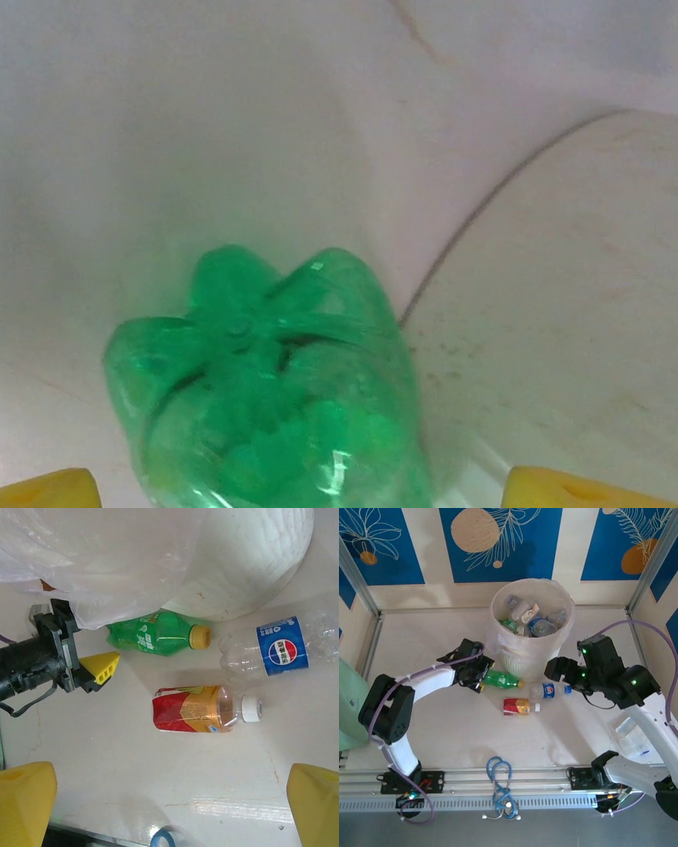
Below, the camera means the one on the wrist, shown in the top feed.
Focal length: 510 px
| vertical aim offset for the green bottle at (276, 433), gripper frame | up 1.5 cm |
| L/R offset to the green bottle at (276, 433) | left 0.4 cm |
